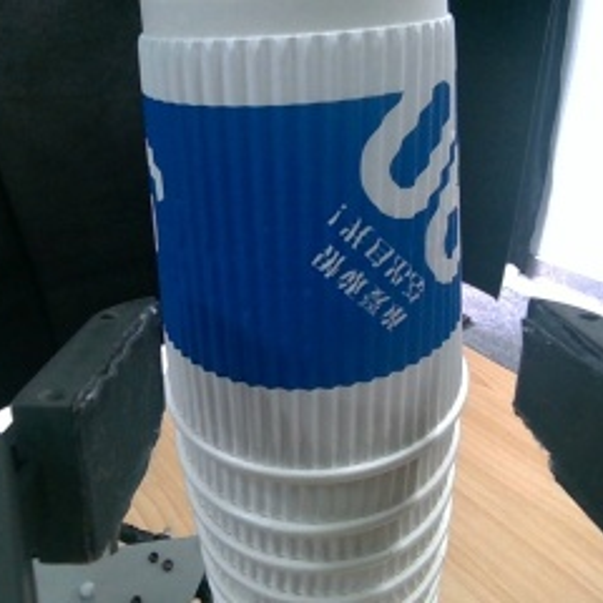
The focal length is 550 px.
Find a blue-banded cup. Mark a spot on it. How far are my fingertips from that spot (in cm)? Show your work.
Where the fingertips would meet: pixel (335, 343), depth ≈ 11.2 cm
Blue-banded cup: pixel (302, 252), depth ≈ 9.5 cm
Forward = object depth - fingertip depth = 9.5 - 11.2 = -1.7 cm
Right of the fingertips ≈ -0.7 cm
Down from the fingertips ≈ -1.7 cm
Total distance = sqrt(forward^2 + right^2 + down^2) = sqrt((-1.7)^2 + (-0.7)^2 + (-1.7)^2) = 2.5 cm
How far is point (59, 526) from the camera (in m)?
0.07
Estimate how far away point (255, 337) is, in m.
0.10
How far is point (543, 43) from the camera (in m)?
1.24
